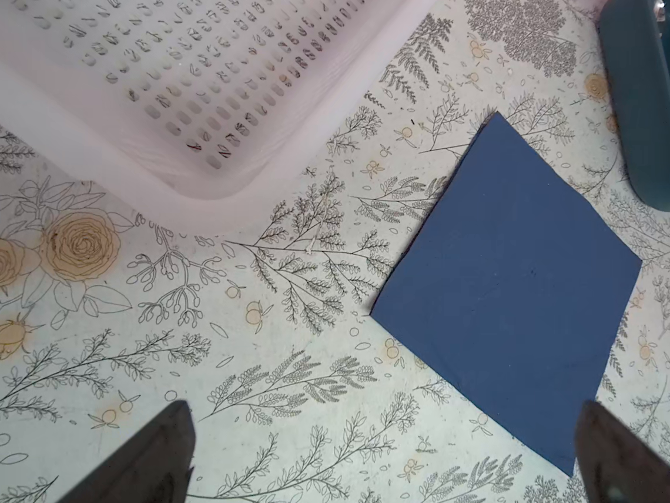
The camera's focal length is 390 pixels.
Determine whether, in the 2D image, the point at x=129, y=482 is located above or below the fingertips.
below
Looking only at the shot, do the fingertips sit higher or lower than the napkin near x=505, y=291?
lower
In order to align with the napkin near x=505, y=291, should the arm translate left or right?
right
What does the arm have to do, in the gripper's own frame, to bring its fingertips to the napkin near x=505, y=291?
right: 100 millimeters / down: 123 millimeters / forward: 194 millimeters
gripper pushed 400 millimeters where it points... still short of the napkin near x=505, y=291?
no
